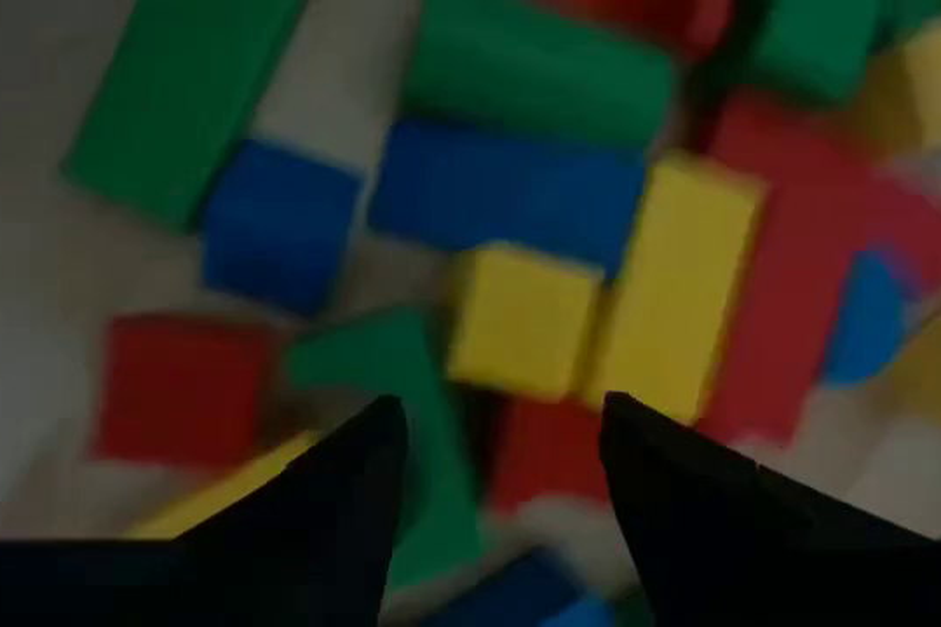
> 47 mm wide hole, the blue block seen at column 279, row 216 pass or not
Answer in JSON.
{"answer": true}
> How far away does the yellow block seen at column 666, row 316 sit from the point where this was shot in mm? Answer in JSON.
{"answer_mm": 138}
